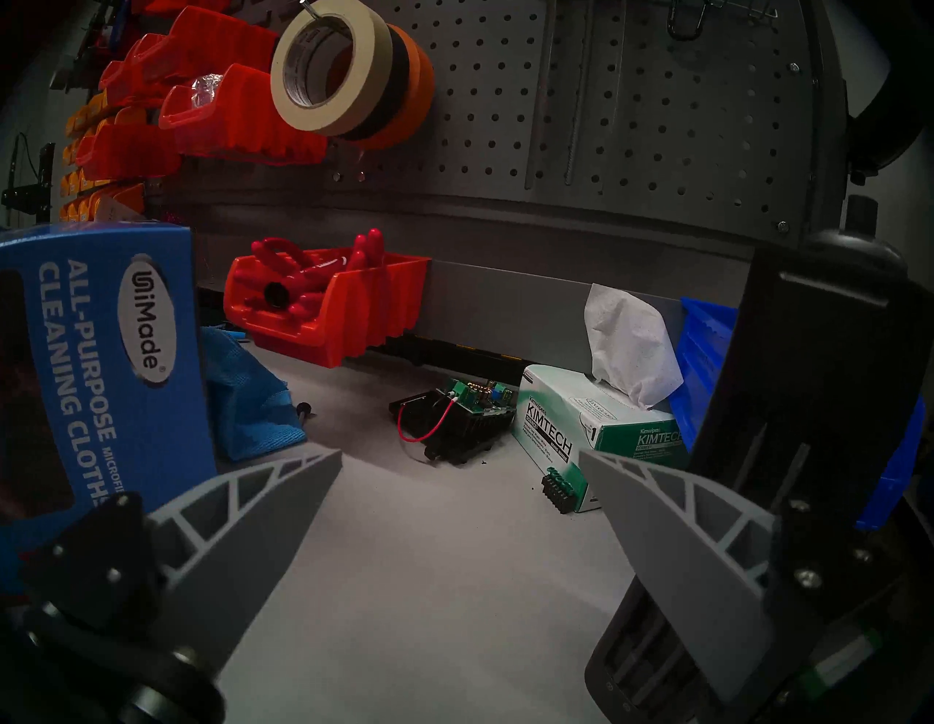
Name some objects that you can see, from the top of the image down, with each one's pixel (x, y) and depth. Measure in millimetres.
masking tape roll: [304, 55]; 266 mm
black tape roll: [390, 103]; 276 mm
orange tape roll: [415, 107]; 302 mm
red plastic bin: [242, 121]; 274 mm
red plastic bin: [360, 309]; 265 mm
blue plastic bin: [703, 346]; 216 mm
green white tissue box: [561, 412]; 279 mm
blue cloth: [253, 414]; 314 mm
green terminal block connector: [562, 494]; 257 mm

